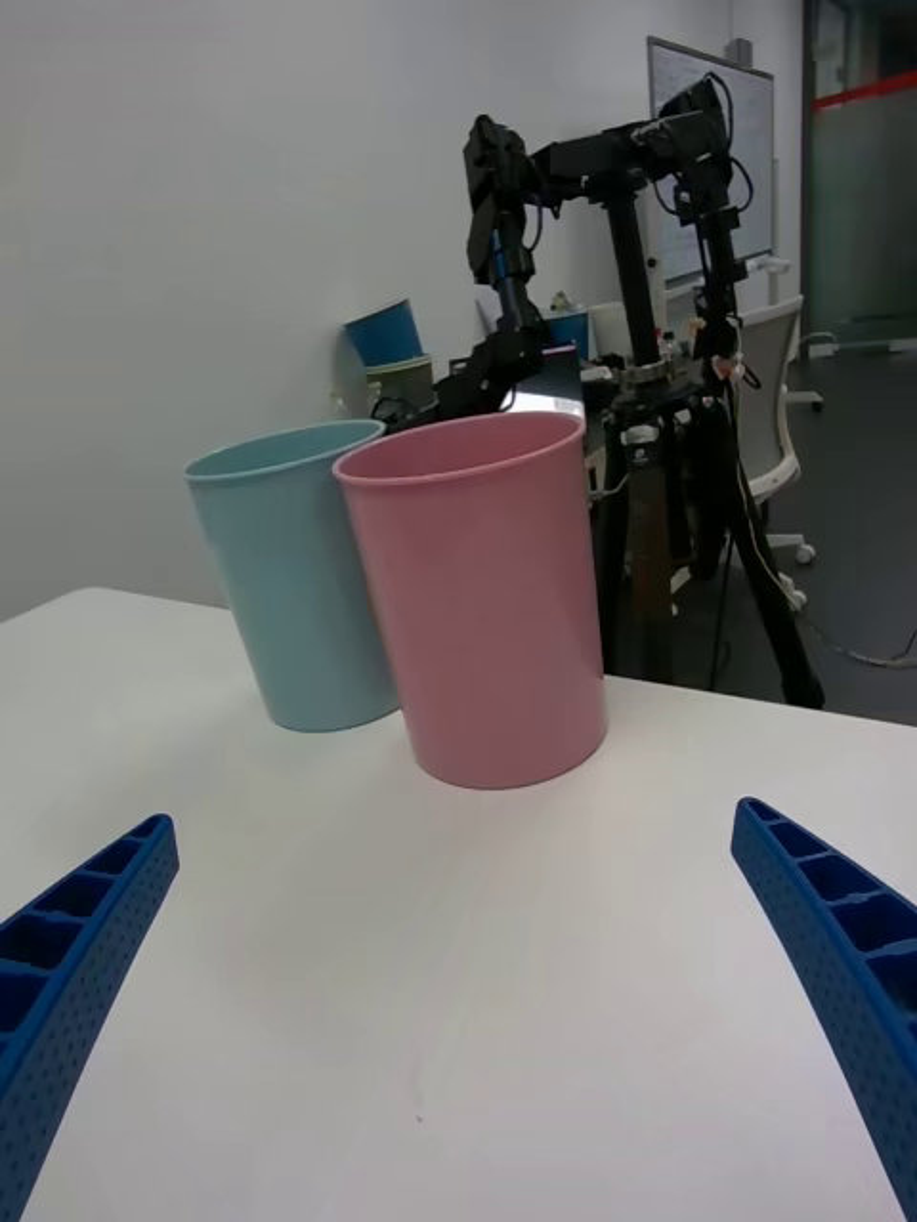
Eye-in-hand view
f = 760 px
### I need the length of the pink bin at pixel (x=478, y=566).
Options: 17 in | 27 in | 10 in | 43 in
10 in

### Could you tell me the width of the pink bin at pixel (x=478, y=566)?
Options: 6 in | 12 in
6 in

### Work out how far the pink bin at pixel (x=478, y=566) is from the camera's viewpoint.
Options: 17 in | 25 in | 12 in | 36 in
17 in

